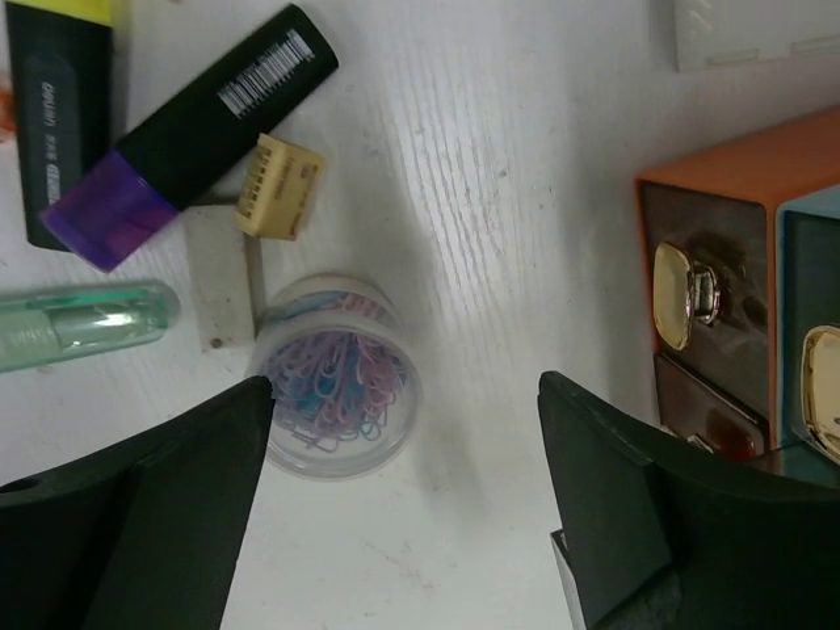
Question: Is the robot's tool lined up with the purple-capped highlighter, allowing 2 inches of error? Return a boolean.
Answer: False

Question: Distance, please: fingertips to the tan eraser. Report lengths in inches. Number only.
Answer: 3.1

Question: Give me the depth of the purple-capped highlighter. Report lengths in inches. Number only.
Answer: 6.4

